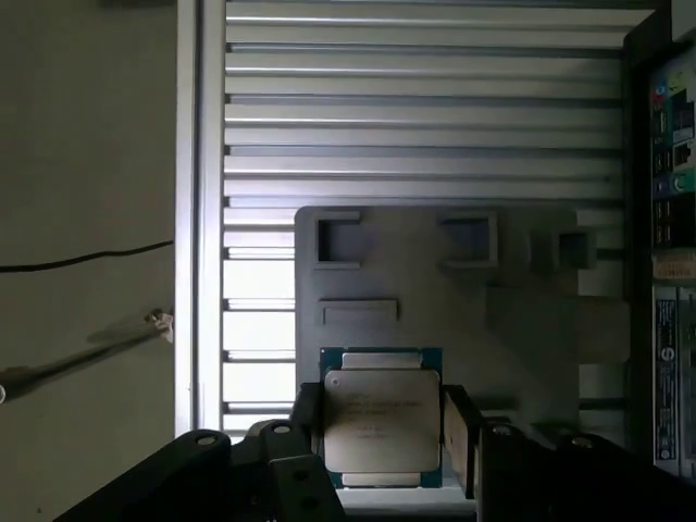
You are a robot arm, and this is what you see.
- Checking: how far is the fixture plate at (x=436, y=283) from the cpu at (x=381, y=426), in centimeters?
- 18.5 centimeters
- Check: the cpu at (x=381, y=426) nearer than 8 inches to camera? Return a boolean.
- True
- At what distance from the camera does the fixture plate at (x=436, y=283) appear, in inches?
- 12.9 inches
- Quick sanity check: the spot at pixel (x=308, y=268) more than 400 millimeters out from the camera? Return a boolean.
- False
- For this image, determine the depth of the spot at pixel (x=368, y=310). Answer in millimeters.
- 314 millimeters
